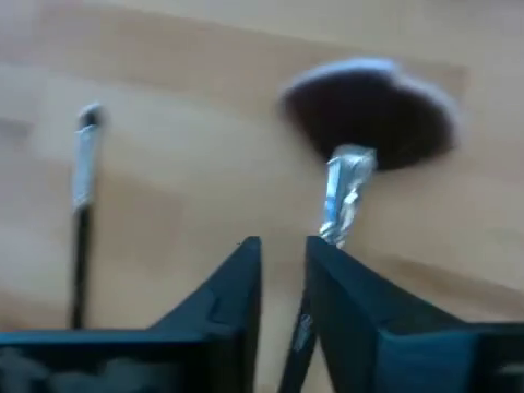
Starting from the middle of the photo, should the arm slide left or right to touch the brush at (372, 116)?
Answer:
right
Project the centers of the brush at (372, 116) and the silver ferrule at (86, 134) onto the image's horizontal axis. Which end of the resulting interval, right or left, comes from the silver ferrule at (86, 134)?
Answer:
left
